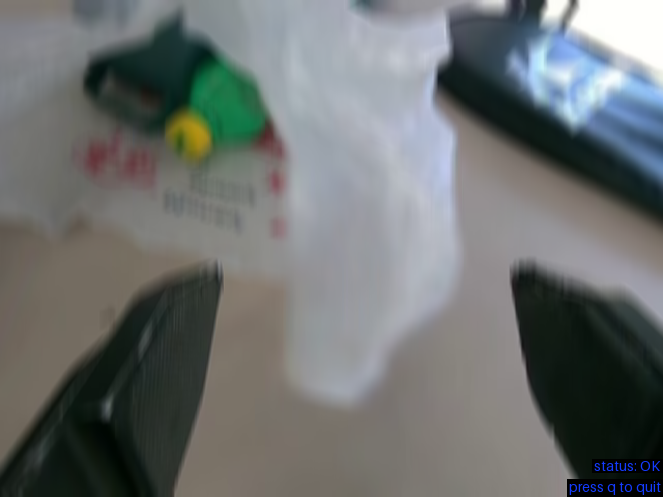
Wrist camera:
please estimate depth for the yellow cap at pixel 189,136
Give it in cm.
26.2 centimeters

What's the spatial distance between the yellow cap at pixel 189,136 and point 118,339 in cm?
22.2 centimeters

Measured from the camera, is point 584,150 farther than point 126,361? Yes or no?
Yes

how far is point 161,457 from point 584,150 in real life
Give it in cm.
42.7 centimeters

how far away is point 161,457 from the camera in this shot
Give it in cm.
6.5 centimeters

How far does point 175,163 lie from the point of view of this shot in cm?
30.6 centimeters

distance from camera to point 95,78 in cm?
30.2 centimeters

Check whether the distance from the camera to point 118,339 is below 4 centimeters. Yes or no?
No

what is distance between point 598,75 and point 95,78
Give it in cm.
50.9 centimeters

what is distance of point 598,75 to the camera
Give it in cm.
45.5 centimeters

